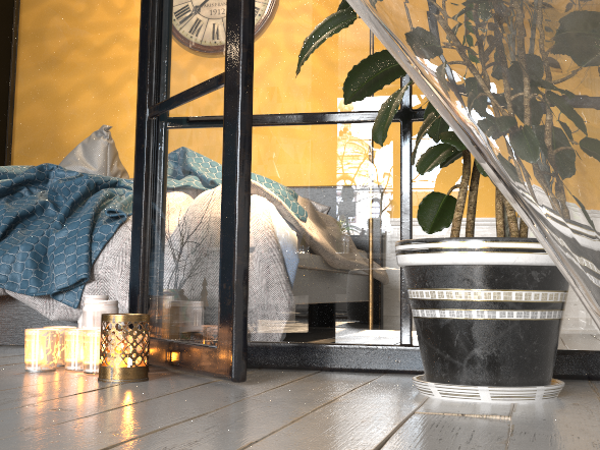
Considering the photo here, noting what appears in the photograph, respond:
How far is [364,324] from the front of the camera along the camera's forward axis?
7.34 feet

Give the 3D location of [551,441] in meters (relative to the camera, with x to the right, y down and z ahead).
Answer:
(0.34, 0.29, 1.23)

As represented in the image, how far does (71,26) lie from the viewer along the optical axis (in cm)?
550

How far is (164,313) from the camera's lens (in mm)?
2218

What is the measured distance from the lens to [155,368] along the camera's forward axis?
7.54 feet

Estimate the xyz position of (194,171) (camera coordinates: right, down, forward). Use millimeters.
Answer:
(-247, -126, 2107)

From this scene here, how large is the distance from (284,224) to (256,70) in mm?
415

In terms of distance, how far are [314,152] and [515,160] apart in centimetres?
201

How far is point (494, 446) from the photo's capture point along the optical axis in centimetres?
119

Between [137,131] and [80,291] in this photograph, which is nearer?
[137,131]

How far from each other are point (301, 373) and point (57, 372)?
57 cm

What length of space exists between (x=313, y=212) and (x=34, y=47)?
3824 mm

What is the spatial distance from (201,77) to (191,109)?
0.09 m

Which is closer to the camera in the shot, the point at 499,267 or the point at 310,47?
the point at 499,267

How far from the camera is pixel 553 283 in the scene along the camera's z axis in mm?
1663

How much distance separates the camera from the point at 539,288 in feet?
5.40

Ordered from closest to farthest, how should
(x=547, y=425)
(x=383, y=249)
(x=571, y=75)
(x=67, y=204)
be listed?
(x=571, y=75) < (x=547, y=425) < (x=383, y=249) < (x=67, y=204)

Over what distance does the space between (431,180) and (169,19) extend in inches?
31.0

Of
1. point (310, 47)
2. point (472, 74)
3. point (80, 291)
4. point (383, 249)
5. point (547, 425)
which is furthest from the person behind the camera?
point (80, 291)

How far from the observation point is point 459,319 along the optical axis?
166cm

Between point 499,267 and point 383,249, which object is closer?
point 499,267

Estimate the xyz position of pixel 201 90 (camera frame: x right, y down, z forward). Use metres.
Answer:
(-0.23, -0.31, 2.08)

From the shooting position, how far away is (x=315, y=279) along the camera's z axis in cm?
228
